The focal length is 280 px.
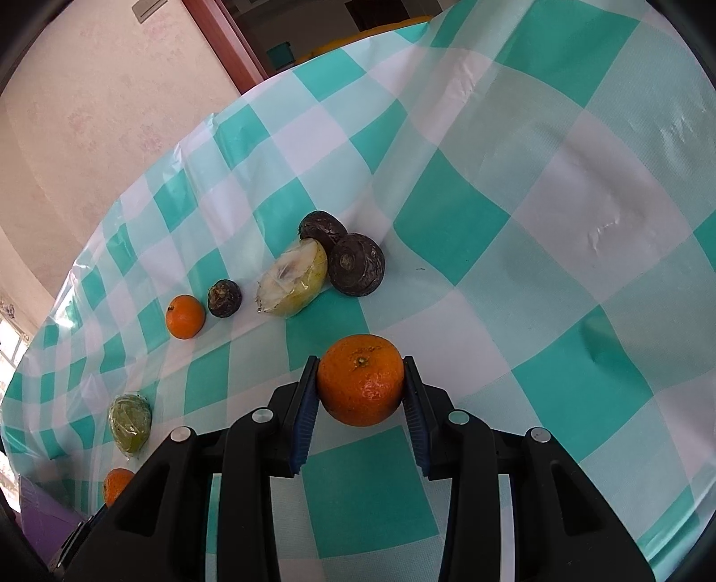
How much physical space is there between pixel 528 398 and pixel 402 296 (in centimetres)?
9.5

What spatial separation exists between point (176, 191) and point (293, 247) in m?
0.193

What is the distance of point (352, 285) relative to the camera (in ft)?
0.569

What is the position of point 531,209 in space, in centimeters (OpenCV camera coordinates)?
(6.9, -3.6, 9.1)

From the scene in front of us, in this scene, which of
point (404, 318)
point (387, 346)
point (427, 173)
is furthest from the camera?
point (404, 318)

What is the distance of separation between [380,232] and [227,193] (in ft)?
0.590

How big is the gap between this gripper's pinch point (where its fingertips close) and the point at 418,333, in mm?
40

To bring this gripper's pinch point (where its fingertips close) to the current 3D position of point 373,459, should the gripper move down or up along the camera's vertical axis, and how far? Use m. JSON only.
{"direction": "down", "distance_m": 0.038}

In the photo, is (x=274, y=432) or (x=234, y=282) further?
(x=234, y=282)

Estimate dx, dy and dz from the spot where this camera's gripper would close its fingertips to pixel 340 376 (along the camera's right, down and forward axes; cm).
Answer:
(-0.8, -0.7, -3.0)

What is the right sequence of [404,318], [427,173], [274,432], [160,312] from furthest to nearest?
[160,312], [404,318], [427,173], [274,432]

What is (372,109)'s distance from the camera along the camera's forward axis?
202 millimetres

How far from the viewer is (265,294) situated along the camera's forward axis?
0.609 feet

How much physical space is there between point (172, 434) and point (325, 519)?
8.3cm

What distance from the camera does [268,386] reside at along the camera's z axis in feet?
0.544

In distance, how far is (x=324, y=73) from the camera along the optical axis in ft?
0.678

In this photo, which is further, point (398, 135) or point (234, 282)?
point (234, 282)

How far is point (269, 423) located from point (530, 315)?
0.122m

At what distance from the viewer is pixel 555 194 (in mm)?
80

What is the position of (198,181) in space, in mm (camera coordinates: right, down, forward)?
(-178, -128, 247)

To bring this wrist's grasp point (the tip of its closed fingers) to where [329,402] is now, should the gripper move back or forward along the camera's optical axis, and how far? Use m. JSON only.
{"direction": "back", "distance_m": 0.027}

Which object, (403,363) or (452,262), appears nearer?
(403,363)

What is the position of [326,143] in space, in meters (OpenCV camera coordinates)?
(-0.030, -0.138, 0.218)

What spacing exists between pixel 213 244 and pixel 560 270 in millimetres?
295

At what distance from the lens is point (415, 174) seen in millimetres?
141

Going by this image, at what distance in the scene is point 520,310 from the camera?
120 mm

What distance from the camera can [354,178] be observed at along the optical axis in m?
0.213
